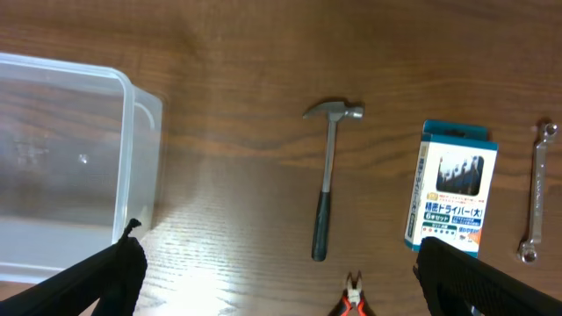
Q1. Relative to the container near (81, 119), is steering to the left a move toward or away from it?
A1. toward

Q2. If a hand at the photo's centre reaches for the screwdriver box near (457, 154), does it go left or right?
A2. right

